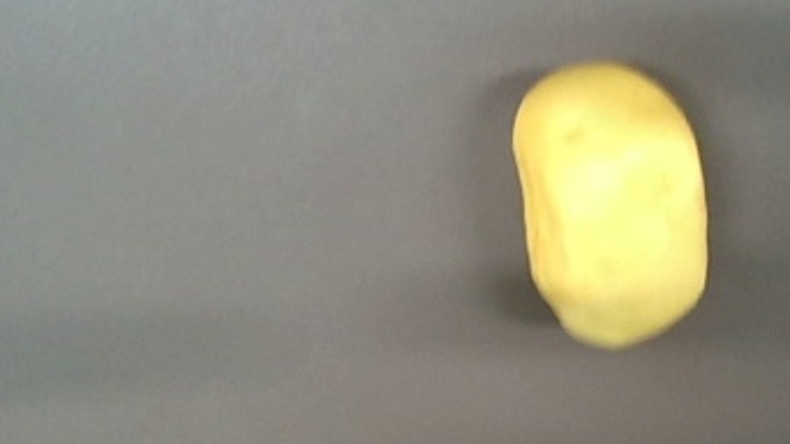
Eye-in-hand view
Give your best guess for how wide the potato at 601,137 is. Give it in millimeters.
roughly 52 mm
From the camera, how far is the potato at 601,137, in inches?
Its depth is about 9.8 in.
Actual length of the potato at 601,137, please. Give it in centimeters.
It measures roughly 8.3 cm.
